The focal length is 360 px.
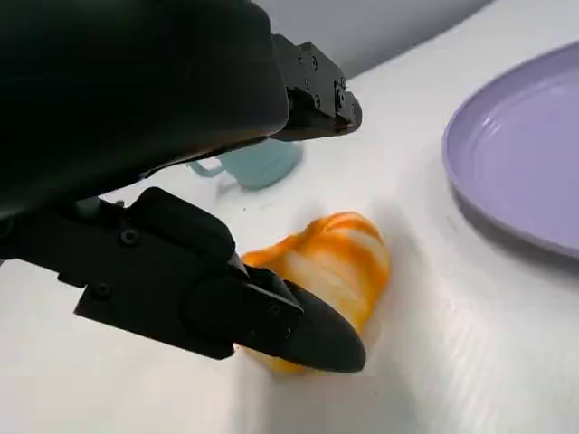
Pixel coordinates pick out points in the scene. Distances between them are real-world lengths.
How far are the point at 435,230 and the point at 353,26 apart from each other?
11.45 inches

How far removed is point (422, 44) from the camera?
1.277ft

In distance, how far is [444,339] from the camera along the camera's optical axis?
166 mm

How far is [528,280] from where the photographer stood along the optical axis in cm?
16.6

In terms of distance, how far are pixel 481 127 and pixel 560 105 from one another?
46mm

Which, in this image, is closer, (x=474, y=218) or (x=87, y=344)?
(x=474, y=218)

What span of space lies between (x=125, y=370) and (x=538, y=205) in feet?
0.934

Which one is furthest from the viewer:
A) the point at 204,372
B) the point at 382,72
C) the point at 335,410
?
the point at 382,72

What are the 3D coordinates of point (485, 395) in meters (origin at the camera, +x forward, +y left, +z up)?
(0.143, -0.077, -0.072)

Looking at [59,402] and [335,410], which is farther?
[59,402]

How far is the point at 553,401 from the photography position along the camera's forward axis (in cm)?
13.1

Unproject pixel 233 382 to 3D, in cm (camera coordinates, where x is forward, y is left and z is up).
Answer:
(20.7, 3.5, -9.6)

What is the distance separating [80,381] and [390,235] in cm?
25.7

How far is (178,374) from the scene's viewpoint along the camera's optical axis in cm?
23.0

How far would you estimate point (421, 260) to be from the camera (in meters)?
0.203

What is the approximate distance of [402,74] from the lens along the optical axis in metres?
0.363

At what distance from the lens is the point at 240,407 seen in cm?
19.4
